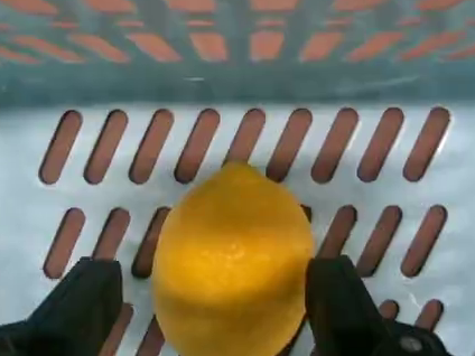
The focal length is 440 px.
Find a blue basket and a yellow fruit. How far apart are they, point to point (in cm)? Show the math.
Blue basket: at (7, 183), depth: about 20.6 cm
Yellow fruit: at (232, 273), depth: about 14.9 cm
Gap in the image plane: about 11.2 cm
Depth gap = 20.6 - 14.9 = 5.7 cm
Straight-line distance = sqrt(gap in the image plane^2 + depth gap^2) = sqrt(11.2^2 + 5.7^2) = 12.6 cm
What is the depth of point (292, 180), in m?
0.208
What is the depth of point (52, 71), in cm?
19.6
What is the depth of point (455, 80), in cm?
20.1
